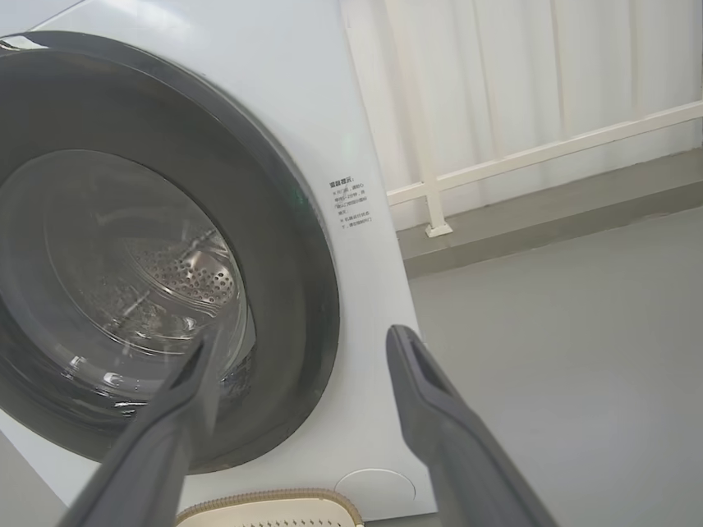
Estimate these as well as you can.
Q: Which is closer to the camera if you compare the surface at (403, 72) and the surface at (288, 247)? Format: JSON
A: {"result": "surface at (288, 247)"}
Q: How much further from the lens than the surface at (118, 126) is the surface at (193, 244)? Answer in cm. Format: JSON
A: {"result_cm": 10.0}
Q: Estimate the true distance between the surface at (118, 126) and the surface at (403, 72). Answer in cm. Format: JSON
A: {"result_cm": 105.0}
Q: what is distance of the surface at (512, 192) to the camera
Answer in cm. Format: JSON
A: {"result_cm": 150.0}
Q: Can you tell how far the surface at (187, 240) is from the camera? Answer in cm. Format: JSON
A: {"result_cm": 42.4}
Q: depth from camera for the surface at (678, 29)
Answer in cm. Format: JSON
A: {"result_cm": 122.6}
